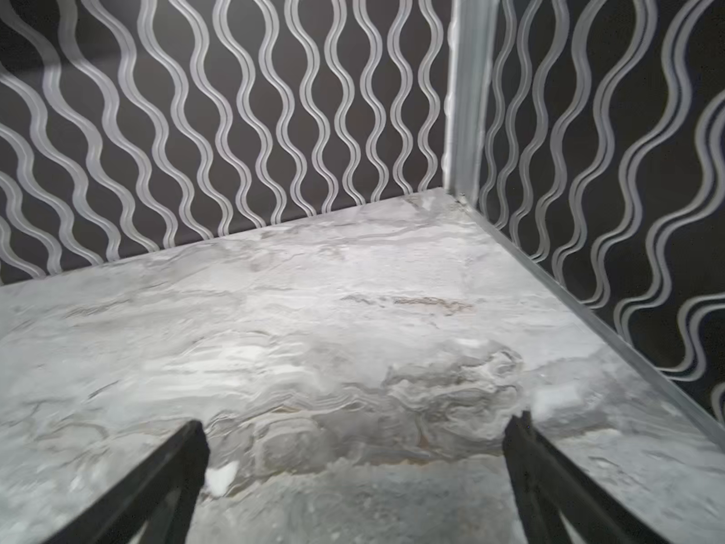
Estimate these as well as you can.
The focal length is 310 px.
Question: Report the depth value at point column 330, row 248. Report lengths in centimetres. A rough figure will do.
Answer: 38 cm

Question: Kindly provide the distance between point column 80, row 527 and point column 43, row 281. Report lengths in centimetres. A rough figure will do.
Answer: 49 cm

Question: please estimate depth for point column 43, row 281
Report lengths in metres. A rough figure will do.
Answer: 0.39 m

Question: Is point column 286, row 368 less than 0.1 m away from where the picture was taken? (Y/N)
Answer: N

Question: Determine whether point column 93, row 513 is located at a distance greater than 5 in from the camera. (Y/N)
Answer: N

